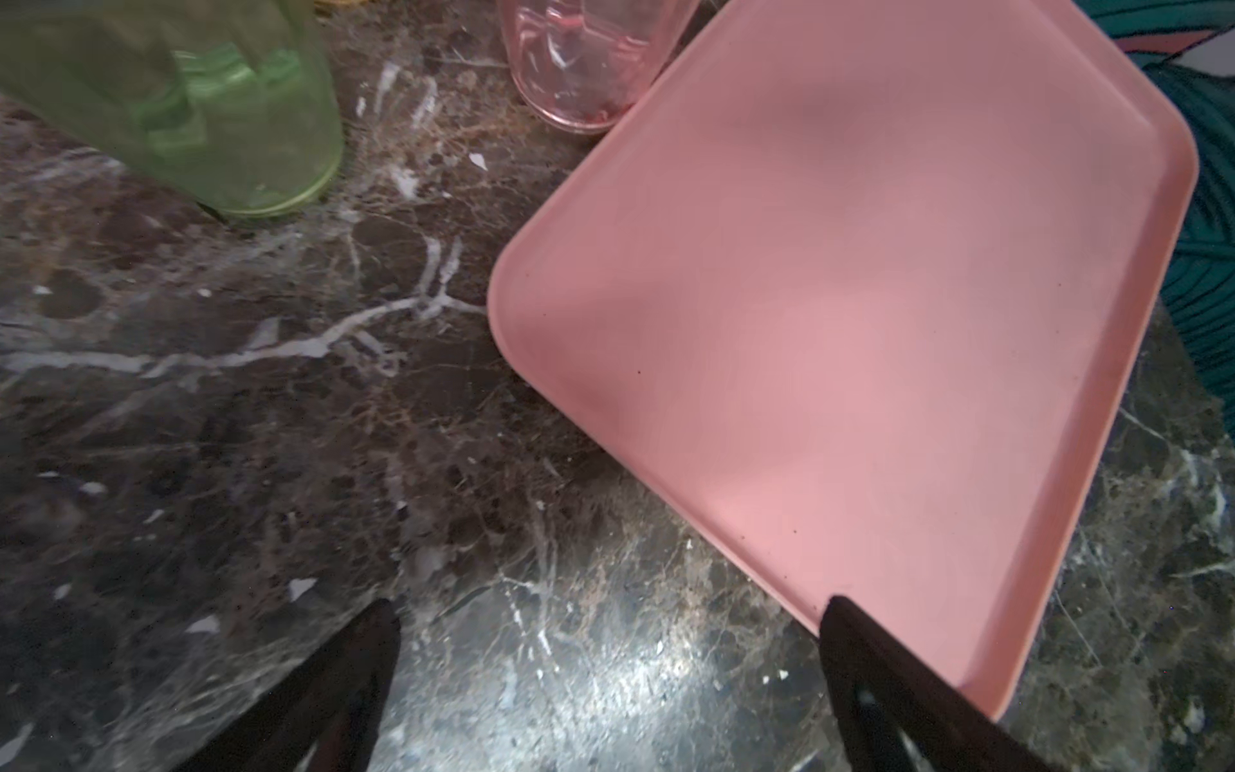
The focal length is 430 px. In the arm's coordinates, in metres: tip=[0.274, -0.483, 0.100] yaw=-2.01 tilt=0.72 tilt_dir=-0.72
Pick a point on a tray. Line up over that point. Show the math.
Tray: pixel (835, 335)
Going straight down, the gripper lands at: (554, 562)
Error right in the image ~ 0.130 m
Error up in the image ~ 0.090 m
Image right, in the arm's axes = (cos(yaw), sin(yaw)) = (cos(-2.01), sin(-2.01)) = (-0.425, -0.905)
Image up, in the arm's axes = (-sin(yaw), cos(yaw)) = (0.905, -0.425)
Move = error right * image right + error up * image up = 0.130 * (-0.425, -0.905) + 0.090 * (0.905, -0.425) = (0.026, -0.156) m
Target = tip + move = (0.274, -0.483) + (0.026, -0.156) = (0.300, -0.639) m
Distance to move = sqrt(0.026**2 + (-0.156)**2) = 0.158 m
Already lined up (within 0.02 m)? 0.158 >= 0.02, so no
